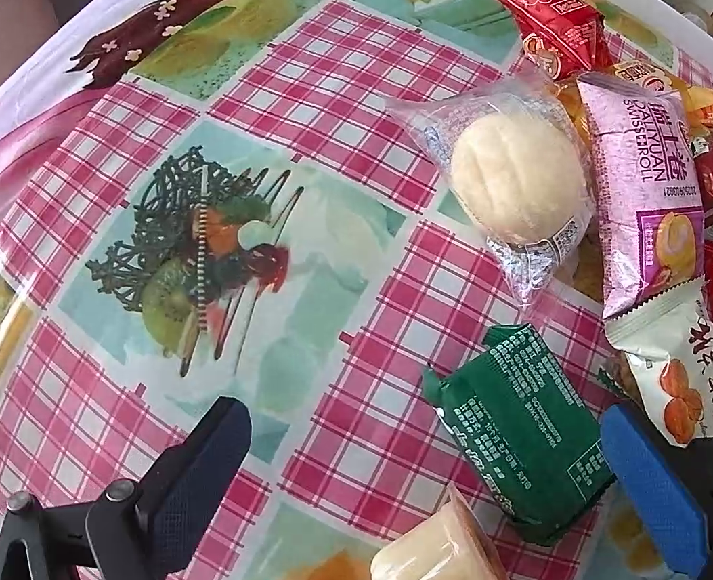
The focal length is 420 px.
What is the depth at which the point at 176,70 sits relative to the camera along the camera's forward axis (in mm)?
206

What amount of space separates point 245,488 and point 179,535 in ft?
0.231

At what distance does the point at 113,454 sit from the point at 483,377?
0.474 feet

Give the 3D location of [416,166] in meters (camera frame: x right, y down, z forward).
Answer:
(0.027, -0.058, 0.188)

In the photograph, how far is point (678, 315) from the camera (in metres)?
0.130

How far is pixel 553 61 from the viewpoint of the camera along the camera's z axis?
0.655 feet

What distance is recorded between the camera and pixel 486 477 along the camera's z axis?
0.424 feet

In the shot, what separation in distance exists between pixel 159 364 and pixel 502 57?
10.13 inches

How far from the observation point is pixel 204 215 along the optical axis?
0.173m

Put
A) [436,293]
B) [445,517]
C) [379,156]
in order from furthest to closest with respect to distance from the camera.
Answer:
[379,156]
[436,293]
[445,517]

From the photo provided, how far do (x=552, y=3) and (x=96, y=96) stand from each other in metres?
0.278

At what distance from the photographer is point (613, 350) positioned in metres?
0.164

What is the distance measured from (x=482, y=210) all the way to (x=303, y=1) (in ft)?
0.661

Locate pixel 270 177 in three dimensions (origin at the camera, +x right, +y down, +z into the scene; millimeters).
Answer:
(-40, -50, 181)

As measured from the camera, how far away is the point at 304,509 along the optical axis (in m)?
0.136

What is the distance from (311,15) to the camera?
226 mm

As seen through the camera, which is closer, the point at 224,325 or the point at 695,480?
the point at 695,480

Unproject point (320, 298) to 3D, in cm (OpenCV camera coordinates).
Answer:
(-1.4, 0.3, 16.4)

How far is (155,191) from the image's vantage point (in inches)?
6.94

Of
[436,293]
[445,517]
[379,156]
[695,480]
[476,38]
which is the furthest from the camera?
[476,38]

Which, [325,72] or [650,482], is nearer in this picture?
[650,482]

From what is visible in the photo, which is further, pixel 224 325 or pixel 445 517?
pixel 224 325
